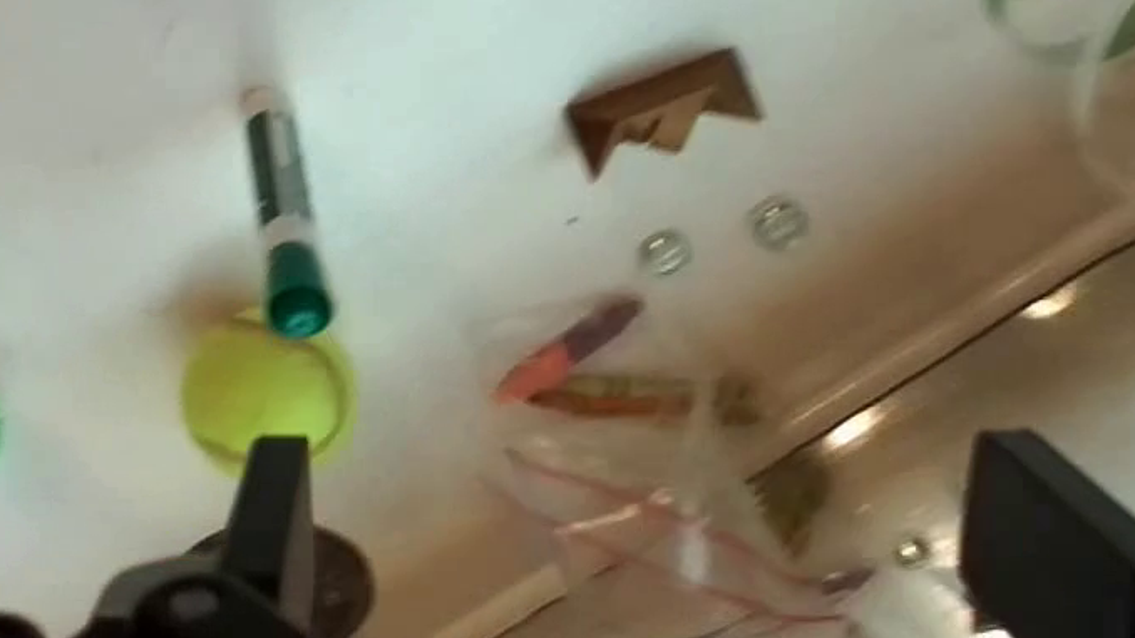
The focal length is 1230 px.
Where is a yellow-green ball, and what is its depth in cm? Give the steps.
Position in the image: (268, 384)
Opposite edges: (182, 401), (352, 374)
Size in the image = sqrt((352 - 182)**2 + (401 - 374)**2) = 172 px
Physical size ~ 6.0 cm
Depth = focal length * physical size / size in the image = 1230 * 6.0 / 172 = 42.9 cm
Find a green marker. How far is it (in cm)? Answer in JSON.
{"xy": [298, 305], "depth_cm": 31.5}
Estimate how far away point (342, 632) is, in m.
0.56
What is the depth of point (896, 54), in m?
0.44
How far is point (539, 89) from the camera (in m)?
0.42
